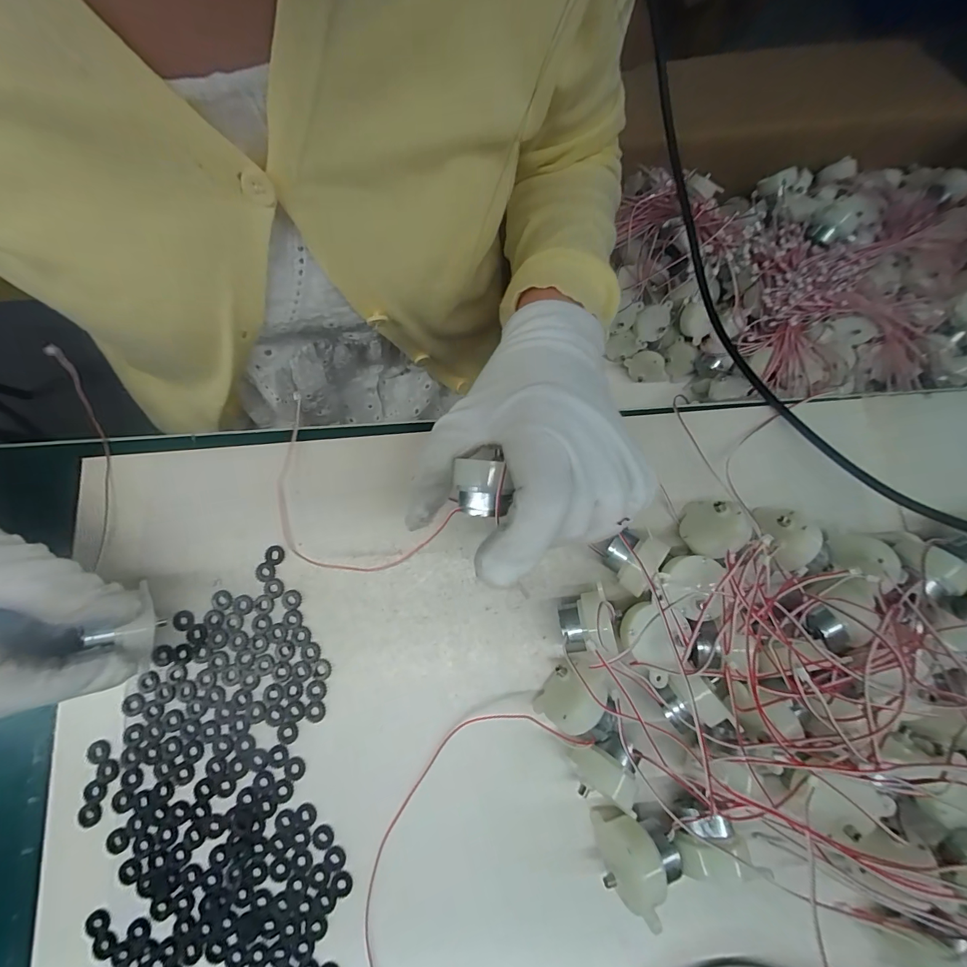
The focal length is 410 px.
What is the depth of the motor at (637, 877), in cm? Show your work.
Edge pixels: (593, 806), (659, 933)
Real size ≈ 6.6 cm
Size in pixels = √((659 − 593)² + (933 − 806)²) = 143 px
Distance = focal length × real size / size in pixels = 410 × 6.6 / 143 = 18.9 cm
